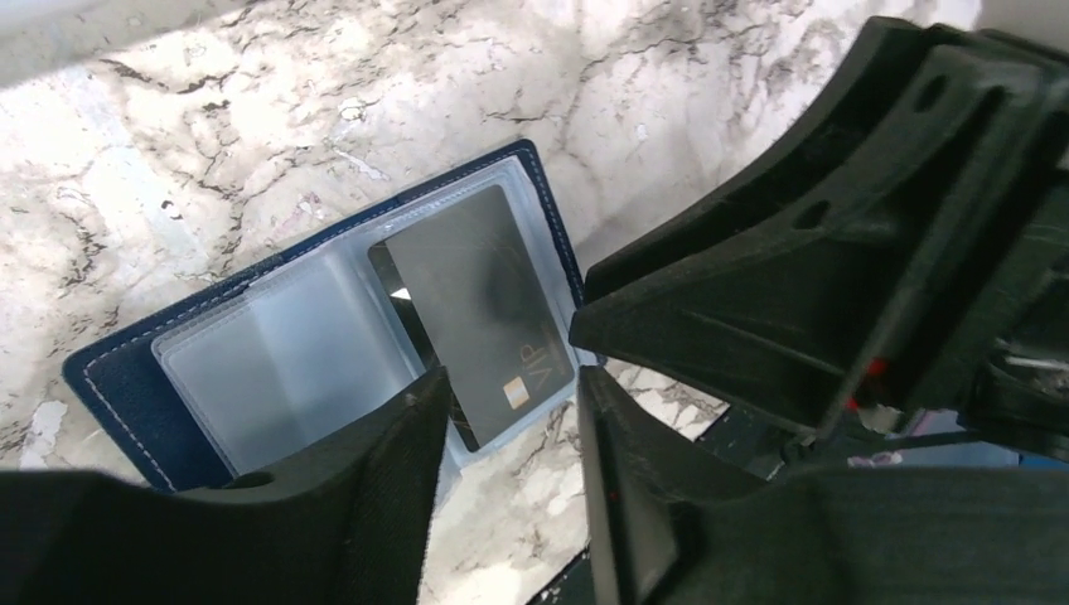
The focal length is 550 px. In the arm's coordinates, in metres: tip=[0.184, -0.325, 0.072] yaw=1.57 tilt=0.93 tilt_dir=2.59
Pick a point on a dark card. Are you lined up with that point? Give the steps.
Dark card: pixel (470, 303)
Where the gripper would land, going straight down: (435, 348)
Gap right in the picture ≈ 0.013 m
Gap up in the picture ≈ 0.015 m
Picture right, in the arm's axes = (cos(yaw), sin(yaw)) = (cos(1.57), sin(1.57)) = (0.001, 1.000)
Picture up, in the arm's axes = (-sin(yaw), cos(yaw)) = (-1.000, 0.001)
Move = gap right × picture right + gap up × picture up = 0.013 × (0.001, 1.000) + 0.015 × (-1.000, 0.001) = (-0.015, 0.013) m
Target = tip + move = (0.184, -0.325) + (-0.015, 0.013) = (0.169, -0.312) m
Distance to move = √((-0.015)² + 0.013²) = 0.01985 m
Lined up (within 0.02 m)? 0.01985 < 0.02, so yes
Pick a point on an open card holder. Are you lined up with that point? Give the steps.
Open card holder: pixel (111, 386)
Where the gripper would land, going straight down: (435, 348)
Gap right in the picture ≈ -0.090 m
Gap up in the picture ≈ -0.001 m
Picture right, in the arm's axes = (cos(yaw), sin(yaw)) = (cos(1.57), sin(1.57)) = (0.001, 1.000)
Picture up, in the arm's axes = (-sin(yaw), cos(yaw)) = (-1.000, 0.001)
Move = gap right × picture right + gap up × picture up = -0.090 × (0.001, 1.000) + (-0.001) × (-1.000, 0.001) = (0.001, -0.090) m
Target = tip + move = (0.184, -0.325) + (0.001, -0.090) = (0.185, -0.415) m
Distance to move = √(0.001² + (-0.090)²) = 0.090 m
Lined up (within 0.02 m)? 0.090 ≥ 0.02, so no
